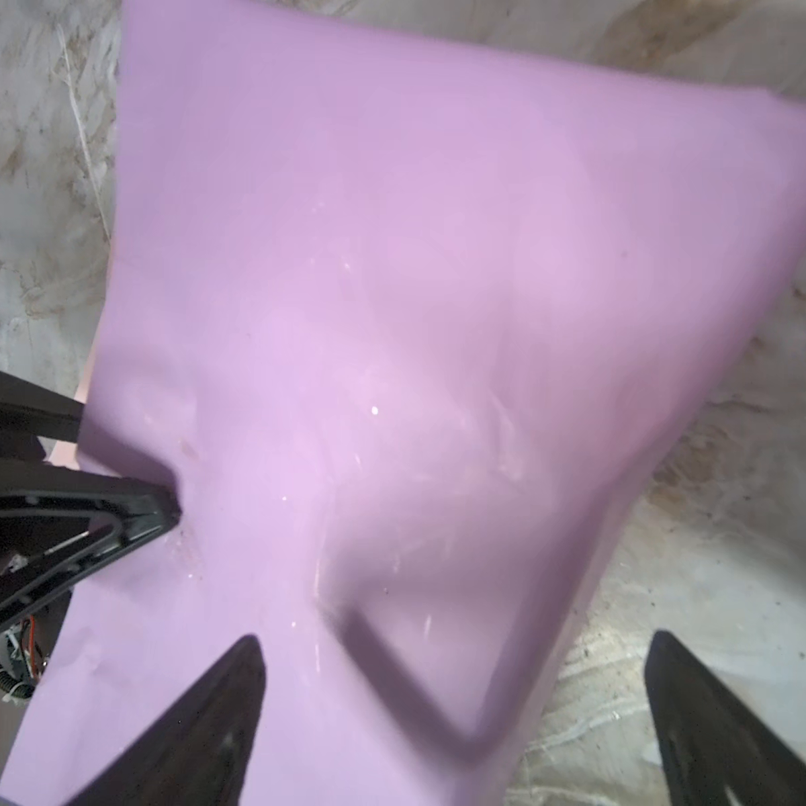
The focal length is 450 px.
- Does the lilac paper-covered bulge at (454, 261) lie closer than 5 centimetres to the tips of the claw?
- No.
